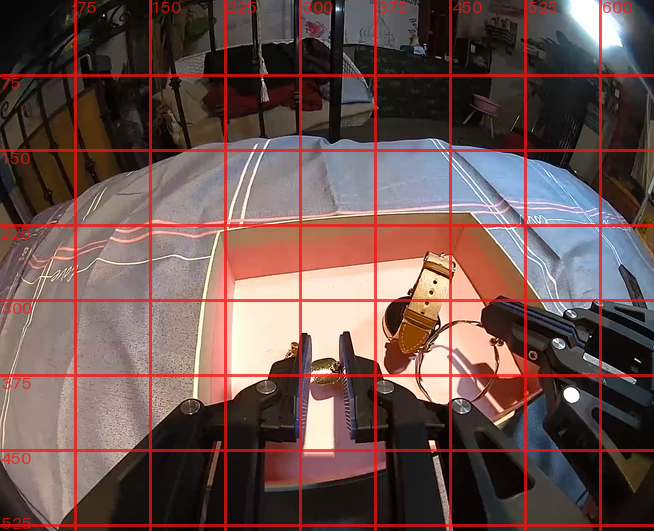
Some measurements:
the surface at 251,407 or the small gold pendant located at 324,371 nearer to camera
the surface at 251,407

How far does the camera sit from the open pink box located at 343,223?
16.9 centimetres

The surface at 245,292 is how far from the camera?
18.0 centimetres

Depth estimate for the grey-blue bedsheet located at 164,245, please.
20.1 centimetres

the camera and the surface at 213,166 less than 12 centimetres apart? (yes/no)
no

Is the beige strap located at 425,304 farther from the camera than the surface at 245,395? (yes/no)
yes

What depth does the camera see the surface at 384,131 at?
169.4 centimetres

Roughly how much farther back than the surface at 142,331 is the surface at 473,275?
4.8 centimetres

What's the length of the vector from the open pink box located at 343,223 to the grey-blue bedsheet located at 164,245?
16.8 centimetres

